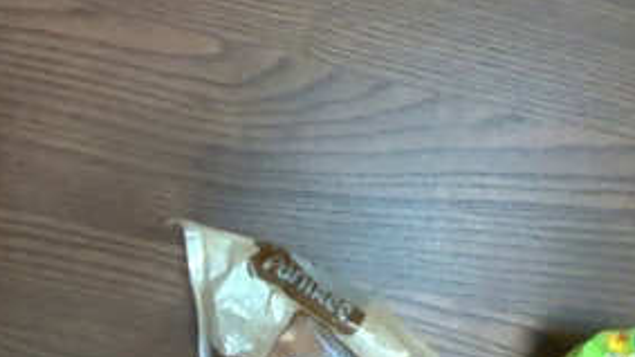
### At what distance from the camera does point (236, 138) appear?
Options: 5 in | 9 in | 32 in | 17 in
17 in

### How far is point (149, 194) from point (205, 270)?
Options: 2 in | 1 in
2 in

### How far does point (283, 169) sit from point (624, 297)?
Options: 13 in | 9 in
9 in

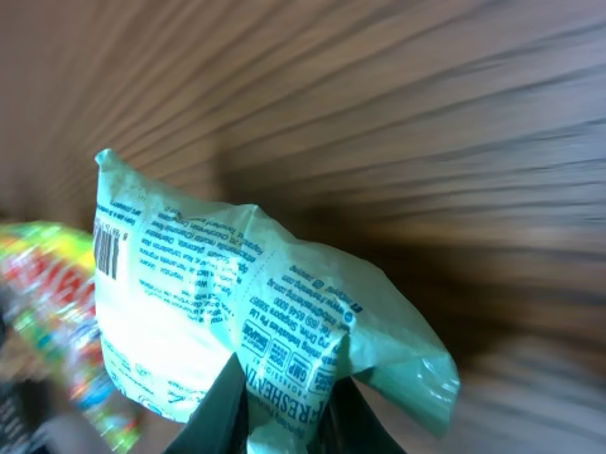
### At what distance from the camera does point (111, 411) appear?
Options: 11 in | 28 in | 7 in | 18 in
11 in

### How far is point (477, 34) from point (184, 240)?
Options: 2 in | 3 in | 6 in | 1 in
3 in

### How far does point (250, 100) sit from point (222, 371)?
4 in

